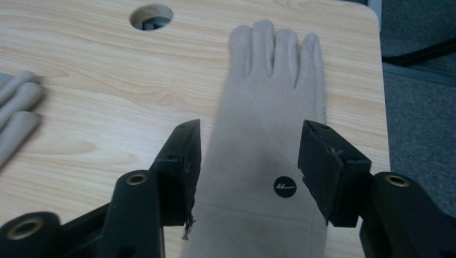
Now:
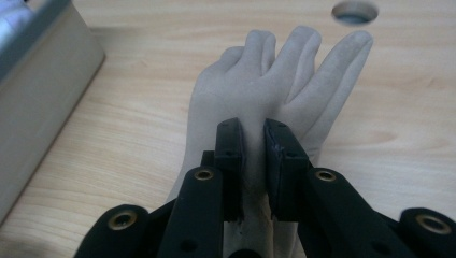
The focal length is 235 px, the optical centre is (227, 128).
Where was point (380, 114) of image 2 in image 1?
[98, 124]
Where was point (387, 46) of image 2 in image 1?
[155, 55]
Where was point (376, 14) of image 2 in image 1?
[168, 22]
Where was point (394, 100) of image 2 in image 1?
[120, 111]
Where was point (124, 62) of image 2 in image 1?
out of view
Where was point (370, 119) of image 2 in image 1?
[85, 128]
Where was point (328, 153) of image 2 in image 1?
[21, 160]
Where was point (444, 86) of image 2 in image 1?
[173, 102]
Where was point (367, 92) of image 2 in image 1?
[102, 100]
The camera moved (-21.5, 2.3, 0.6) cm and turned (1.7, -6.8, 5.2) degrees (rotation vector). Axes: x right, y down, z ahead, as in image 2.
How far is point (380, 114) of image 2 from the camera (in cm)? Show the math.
In image 1: (98, 124)
Lens distortion: small
Without the rotation = (98, 124) rotated by (-1.7, 6.8, -5.2) degrees = (133, 141)
Parallax in x = 133 - 380 = -247 px
Pixels from centre = 133 - 227 = -94 px
Depth = (focal length * move right - pixels from centre * move ahead) / parallax = (235 * (-21.5) - (-94) * 0.6) / (-247) = (-5052.5 - (-56.4)) / (-247) = -4996.1 / (-247) = 20.2 cm
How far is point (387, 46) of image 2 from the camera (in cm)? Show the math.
In image 1: (155, 55)
Lens distortion: small
Without the rotation = (155, 55) rotated by (-1.7, 6.8, -5.2) degrees = (179, 70)
Parallax in x = 179 - 387 = -208 px
Pixels from centre = 179 - 227 = -48 px
Depth = (focal length * move right - pixels from centre * move ahead) / parallax = (235 * (-21.5) - (-48) * 0.6) / (-208) = (-5052.5 - (-28.8)) / (-208) = -5023.7 / (-208) = 24.2 cm
